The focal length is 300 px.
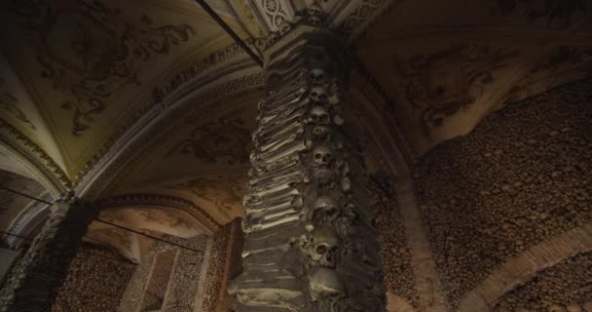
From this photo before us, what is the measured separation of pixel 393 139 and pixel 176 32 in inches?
109

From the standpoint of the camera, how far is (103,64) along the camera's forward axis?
3.51m

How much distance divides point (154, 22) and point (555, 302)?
4.30 metres

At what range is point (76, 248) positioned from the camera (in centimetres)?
421

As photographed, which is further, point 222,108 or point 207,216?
point 207,216

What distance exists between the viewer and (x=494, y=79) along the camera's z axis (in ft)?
10.7

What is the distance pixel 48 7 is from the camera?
9.81 feet

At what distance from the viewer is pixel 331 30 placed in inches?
79.7

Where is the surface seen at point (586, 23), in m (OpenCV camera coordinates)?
(2.61, -1.19, 2.65)

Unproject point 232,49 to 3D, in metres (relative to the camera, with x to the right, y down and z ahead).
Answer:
(-0.63, -1.06, 2.93)

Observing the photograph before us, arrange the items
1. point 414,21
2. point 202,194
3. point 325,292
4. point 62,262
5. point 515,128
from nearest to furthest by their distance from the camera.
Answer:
point 325,292
point 414,21
point 515,128
point 62,262
point 202,194

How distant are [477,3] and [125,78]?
383 centimetres

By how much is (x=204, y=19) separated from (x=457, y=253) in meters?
3.38

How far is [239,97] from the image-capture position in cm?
316

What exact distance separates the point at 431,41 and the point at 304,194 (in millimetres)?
2445

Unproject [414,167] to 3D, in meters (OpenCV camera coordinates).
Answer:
(1.56, 0.15, 3.90)

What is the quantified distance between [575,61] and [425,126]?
152 centimetres

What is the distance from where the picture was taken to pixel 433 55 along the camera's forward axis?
305 centimetres

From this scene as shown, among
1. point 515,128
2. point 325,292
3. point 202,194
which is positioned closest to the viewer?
point 325,292

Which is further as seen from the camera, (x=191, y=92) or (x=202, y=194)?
(x=202, y=194)

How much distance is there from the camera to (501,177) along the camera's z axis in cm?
297

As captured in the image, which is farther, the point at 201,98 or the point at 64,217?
the point at 64,217

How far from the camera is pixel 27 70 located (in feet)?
11.8
